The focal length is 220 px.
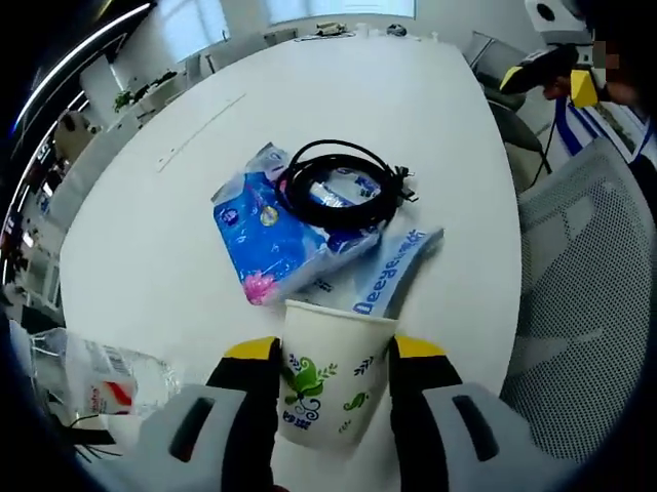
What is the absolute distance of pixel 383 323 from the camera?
0.309 feet

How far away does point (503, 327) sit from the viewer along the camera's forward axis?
13.4cm

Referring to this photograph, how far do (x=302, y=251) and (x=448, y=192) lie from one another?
0.165 metres

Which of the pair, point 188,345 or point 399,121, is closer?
point 188,345

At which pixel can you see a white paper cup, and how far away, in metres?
(320, 384), 0.083 metres

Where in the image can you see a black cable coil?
(339, 185)

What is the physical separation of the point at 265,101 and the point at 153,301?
15.90 inches

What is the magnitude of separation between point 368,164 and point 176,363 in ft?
0.904

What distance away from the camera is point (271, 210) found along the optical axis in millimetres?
179

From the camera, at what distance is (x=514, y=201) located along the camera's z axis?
0.628 ft

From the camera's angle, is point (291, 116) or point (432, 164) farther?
point (291, 116)

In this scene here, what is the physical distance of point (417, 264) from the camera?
0.170m

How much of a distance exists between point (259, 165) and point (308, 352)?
0.638ft

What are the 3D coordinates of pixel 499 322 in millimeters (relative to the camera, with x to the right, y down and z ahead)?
(139, 66, 136)

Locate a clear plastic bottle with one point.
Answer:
(98,374)

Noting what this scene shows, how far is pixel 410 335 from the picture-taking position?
5.67 inches

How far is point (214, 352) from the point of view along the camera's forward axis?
0.147 meters

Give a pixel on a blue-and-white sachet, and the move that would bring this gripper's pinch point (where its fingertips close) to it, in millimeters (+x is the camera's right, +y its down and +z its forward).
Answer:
[395, 272], offset (45, -31, 22)

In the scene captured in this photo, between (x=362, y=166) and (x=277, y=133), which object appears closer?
(x=362, y=166)

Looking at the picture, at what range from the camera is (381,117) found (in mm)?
281

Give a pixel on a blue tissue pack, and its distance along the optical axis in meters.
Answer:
(272, 231), 0.171 meters

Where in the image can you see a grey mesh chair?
(585, 287)

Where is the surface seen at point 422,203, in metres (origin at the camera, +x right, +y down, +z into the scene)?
(0.086, -0.040, 0.199)
